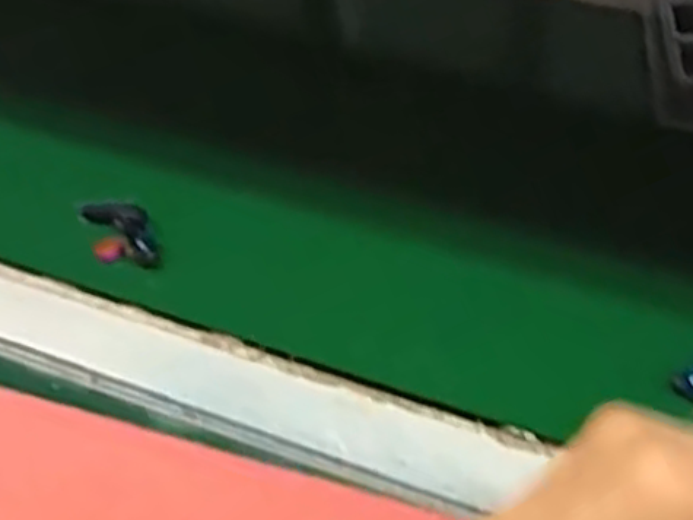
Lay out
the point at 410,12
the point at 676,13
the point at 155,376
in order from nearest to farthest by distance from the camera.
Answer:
1. the point at 155,376
2. the point at 676,13
3. the point at 410,12

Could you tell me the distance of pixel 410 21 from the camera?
133.8cm

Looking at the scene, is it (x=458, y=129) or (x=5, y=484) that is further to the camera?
(x=458, y=129)

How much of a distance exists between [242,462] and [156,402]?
2.14 inches

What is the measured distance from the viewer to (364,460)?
0.401 m

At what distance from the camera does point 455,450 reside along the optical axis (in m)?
0.395

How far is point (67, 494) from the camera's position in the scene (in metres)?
0.406

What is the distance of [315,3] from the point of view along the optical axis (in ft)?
4.388

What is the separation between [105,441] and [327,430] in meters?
0.087

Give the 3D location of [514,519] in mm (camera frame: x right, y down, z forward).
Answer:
(44, 68, 259)

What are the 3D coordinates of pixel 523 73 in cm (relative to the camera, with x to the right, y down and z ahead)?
(24.8, -26.2, 136.3)

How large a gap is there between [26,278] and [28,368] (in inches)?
2.10

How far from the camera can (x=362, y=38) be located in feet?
4.457

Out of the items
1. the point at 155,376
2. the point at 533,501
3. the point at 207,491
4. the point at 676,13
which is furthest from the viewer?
the point at 676,13

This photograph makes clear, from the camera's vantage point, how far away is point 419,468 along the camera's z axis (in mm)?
393

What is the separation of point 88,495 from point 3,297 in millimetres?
122

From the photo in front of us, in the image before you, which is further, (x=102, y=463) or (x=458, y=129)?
(x=458, y=129)

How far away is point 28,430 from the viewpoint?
1.381ft

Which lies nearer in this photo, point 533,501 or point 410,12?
point 533,501

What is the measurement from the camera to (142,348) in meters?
0.455

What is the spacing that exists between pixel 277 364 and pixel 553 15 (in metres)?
1.003

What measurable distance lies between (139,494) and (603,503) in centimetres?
21.4

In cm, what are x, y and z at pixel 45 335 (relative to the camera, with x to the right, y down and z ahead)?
(-13.2, 3.3, 46.6)
